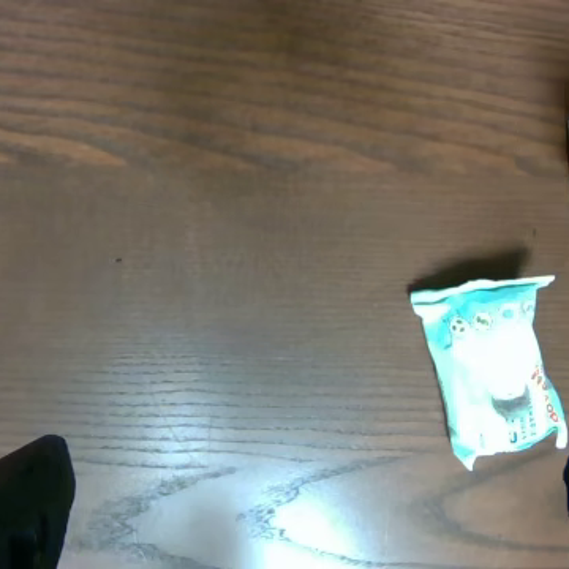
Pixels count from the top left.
- tool tip to the white-and-teal soft packet at column 503, row 402 (centimetres): 25.6
